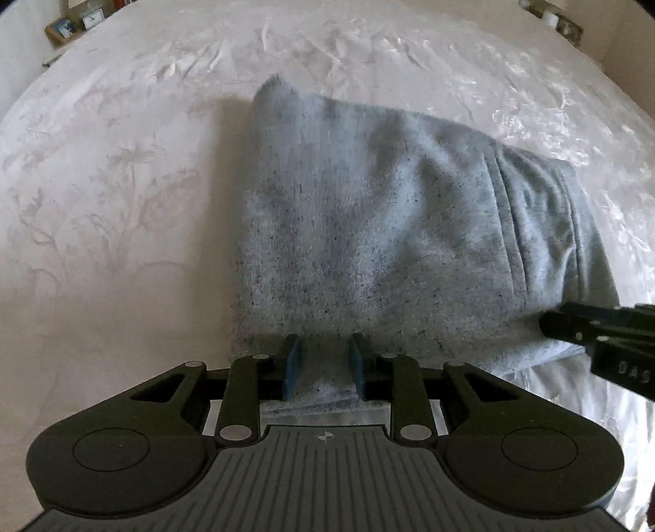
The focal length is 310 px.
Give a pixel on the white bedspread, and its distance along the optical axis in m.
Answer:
(114,213), 0.193 m

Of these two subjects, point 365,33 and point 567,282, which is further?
point 365,33

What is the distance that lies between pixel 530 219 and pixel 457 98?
18.0cm

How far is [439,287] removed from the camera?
0.536 feet

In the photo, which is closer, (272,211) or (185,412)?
(185,412)

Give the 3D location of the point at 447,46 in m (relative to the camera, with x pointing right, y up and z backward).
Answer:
(0.190, 0.361, -0.355)

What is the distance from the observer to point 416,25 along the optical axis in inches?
15.44

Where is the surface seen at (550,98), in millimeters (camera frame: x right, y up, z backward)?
(350, 279, -322)

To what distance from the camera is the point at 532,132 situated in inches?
10.38

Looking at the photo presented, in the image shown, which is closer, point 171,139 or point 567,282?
point 567,282

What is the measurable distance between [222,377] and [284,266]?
7.9cm

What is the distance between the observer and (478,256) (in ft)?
0.560

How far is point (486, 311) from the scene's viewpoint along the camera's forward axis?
0.160 m

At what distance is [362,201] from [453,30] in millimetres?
526

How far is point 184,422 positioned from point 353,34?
19.08 inches

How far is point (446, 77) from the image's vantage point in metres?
0.299

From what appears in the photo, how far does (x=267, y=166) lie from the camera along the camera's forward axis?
0.188 meters

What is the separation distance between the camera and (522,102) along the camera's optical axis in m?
0.296

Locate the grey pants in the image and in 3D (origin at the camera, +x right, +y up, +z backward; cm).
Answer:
[389,228], at (3.6, 2.8, -17.4)
